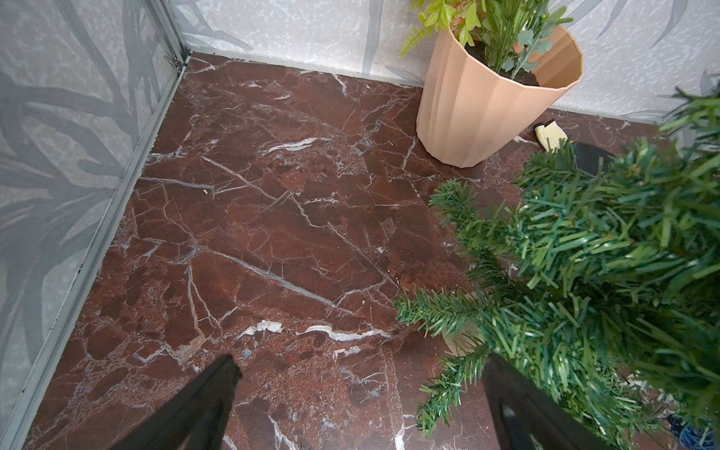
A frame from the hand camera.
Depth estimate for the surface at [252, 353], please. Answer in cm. about 31.1 cm
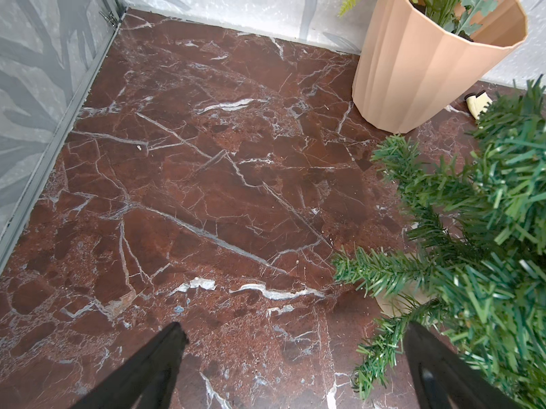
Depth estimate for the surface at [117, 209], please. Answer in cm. about 32.8 cm
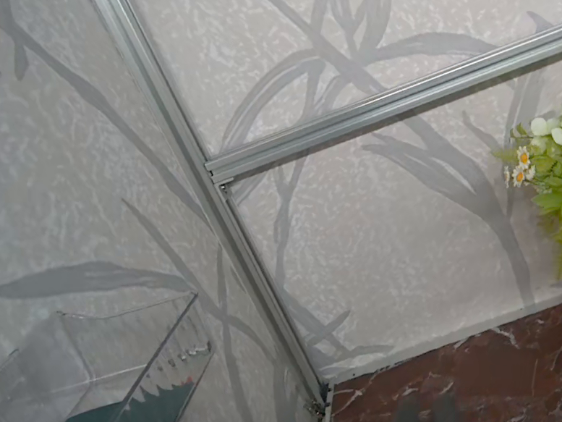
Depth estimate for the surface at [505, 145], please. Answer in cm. about 66.9 cm
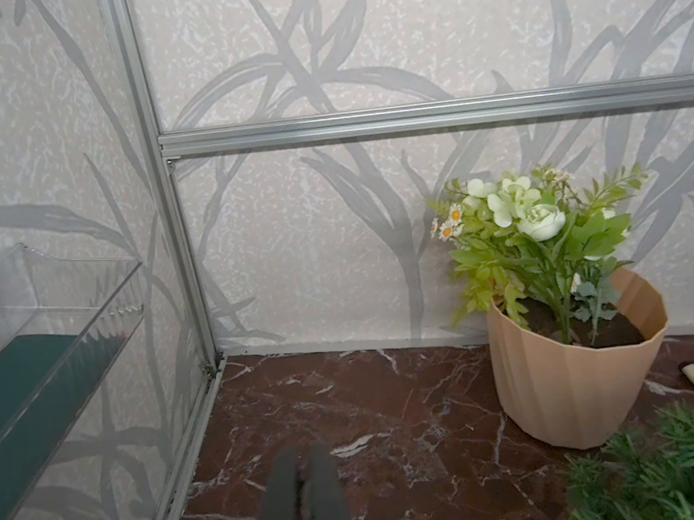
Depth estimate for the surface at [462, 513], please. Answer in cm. about 60.0 cm
